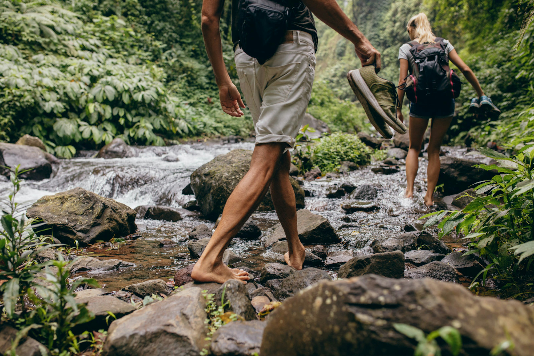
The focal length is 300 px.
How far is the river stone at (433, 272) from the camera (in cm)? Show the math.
Edge pixels: (404, 271), (456, 275)
Real span: about 32.6 cm
Apparent span = sqrt((456 - 404)^2 + (275 - 271)^2) = 52 px
Distance from the camera = focal length * real span / apparent span = 300 * 32.6 / 52 = 188.1 cm
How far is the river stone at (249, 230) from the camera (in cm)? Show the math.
Edge pixels: (251, 218), (236, 237)
Real span: about 24.9 cm
Apparent span = sqrt((251 - 236)^2 + (237 - 218)^2) = 24 px
Distance from the camera = focal length * real span / apparent span = 300 * 24.9 / 24 = 311.2 cm
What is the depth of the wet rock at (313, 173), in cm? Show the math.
Edge pixels: (305, 178), (320, 169)
Real span: about 35.2 cm
Apparent span = sqrt((320 - 305)^2 + (178 - 169)^2) = 17 px
Distance from the camera = focal length * real span / apparent span = 300 * 35.2 / 17 = 621.2 cm
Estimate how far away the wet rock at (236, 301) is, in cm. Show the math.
Edge pixels: (215, 295), (256, 317)
Real span: about 20.7 cm
Apparent span = sqrt((256 - 215)^2 + (317 - 295)^2) = 47 px
Distance from the camera = focal length * real span / apparent span = 300 * 20.7 / 47 = 132.1 cm
